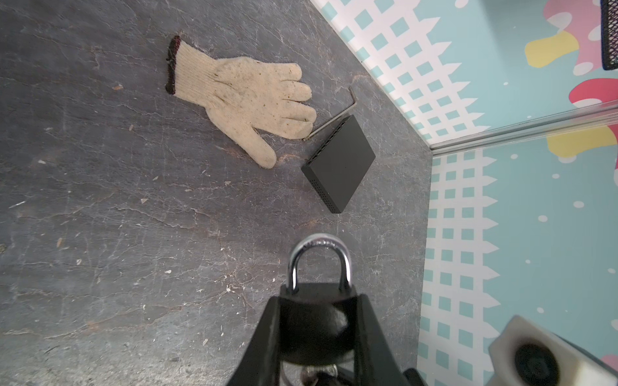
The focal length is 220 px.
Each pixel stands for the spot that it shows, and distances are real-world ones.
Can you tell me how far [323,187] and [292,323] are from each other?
0.952 feet

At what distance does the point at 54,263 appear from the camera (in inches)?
7.70

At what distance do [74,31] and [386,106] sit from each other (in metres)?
0.55

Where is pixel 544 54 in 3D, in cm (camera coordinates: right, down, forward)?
(48.2, -26.5, 42.4)

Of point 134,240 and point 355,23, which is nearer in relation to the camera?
point 134,240

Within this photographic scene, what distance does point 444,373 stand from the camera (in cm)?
53.8

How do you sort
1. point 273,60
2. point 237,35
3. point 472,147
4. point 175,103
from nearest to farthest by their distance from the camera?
point 175,103 → point 237,35 → point 273,60 → point 472,147

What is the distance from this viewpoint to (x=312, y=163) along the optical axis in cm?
35.3

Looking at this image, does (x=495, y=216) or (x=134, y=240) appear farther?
(x=495, y=216)

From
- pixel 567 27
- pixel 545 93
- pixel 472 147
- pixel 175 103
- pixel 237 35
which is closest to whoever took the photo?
pixel 175 103

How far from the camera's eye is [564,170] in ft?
1.64

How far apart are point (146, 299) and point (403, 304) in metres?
0.52

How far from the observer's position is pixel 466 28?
1.384 ft

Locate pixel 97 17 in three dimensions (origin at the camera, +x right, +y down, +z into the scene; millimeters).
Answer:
(-214, -166, 222)

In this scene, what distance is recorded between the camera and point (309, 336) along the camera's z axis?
75 mm

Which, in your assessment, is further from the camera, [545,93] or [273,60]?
[545,93]

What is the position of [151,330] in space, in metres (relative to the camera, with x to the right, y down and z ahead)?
(-0.160, 0.131, 0.233)

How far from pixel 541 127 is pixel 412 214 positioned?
0.39 m

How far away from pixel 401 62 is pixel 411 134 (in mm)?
194

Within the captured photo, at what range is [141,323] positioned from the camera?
0.23 meters

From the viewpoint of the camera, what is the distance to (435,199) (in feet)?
2.30

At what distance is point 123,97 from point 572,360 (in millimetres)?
372

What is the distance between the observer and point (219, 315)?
0.27 meters
